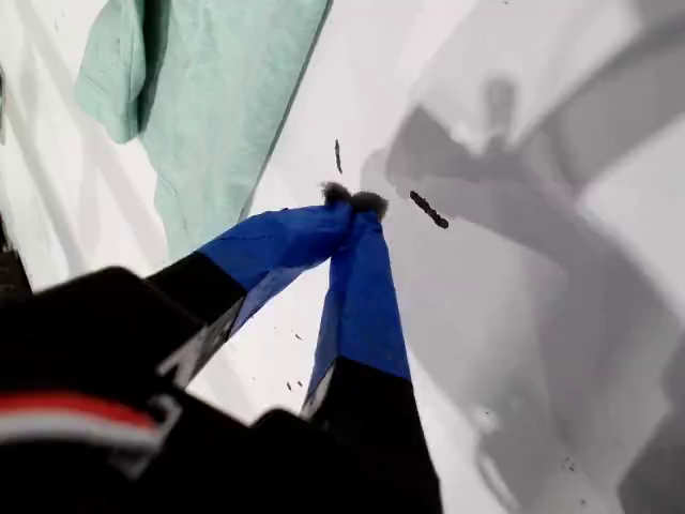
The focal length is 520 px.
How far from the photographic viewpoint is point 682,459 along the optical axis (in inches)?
4.93

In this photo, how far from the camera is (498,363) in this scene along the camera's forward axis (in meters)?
0.157

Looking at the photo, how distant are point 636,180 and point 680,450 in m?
0.065

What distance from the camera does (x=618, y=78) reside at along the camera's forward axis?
11.2cm

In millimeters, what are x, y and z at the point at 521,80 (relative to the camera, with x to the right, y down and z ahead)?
(44, -42, 127)

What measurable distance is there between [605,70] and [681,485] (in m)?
0.100

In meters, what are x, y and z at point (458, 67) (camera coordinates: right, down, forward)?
(0.031, -0.050, 0.138)

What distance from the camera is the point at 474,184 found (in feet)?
0.474

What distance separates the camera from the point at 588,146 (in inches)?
4.74

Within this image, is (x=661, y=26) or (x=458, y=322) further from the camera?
(x=458, y=322)

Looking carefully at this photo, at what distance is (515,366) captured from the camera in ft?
0.500

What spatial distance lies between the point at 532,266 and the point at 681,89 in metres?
0.052

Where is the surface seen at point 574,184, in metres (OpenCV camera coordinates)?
(0.056, -0.017, 0.125)

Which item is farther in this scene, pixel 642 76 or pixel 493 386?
pixel 493 386

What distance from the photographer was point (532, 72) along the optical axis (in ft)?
0.408

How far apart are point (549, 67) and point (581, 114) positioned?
13 mm

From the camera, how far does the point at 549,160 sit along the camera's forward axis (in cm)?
12.8

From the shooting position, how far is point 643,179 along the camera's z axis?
0.374 ft

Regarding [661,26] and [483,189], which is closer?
[661,26]

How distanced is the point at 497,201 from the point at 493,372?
5.3 centimetres
